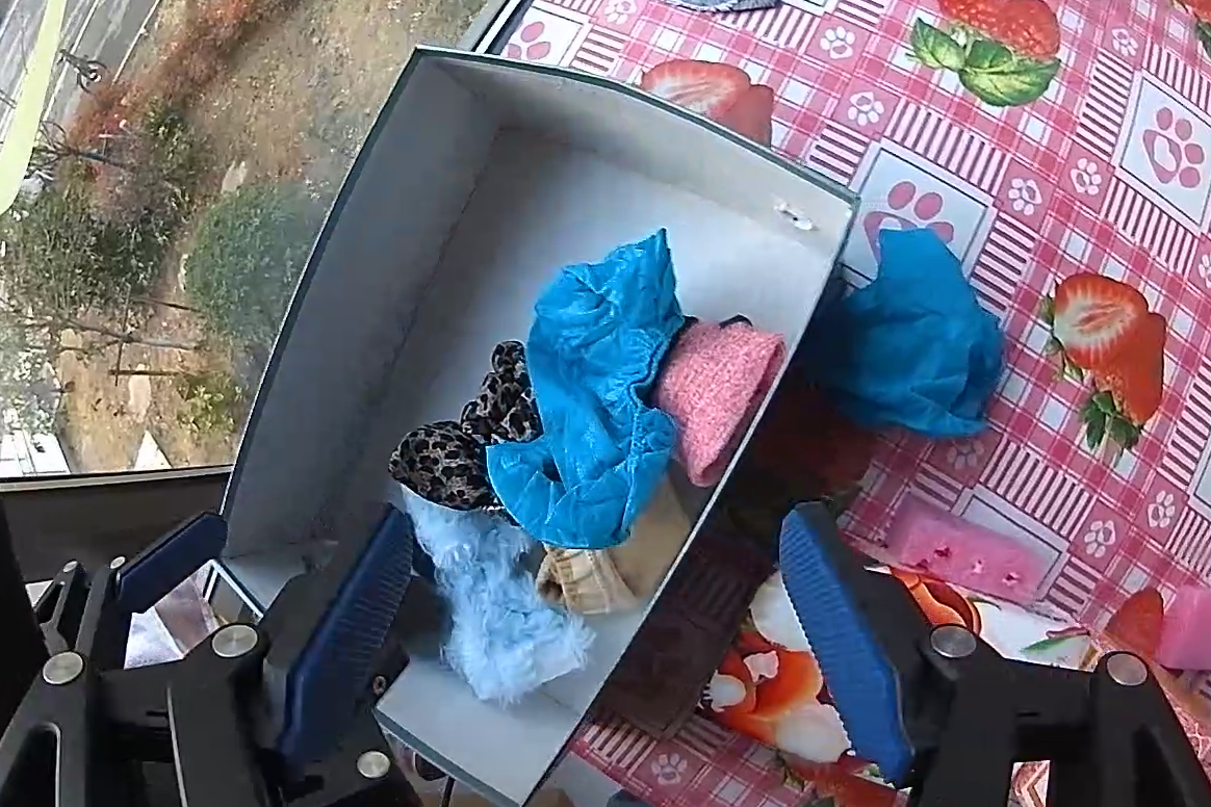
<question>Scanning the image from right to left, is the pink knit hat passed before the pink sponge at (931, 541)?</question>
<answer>no</answer>
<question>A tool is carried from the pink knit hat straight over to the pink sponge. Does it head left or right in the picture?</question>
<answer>right</answer>
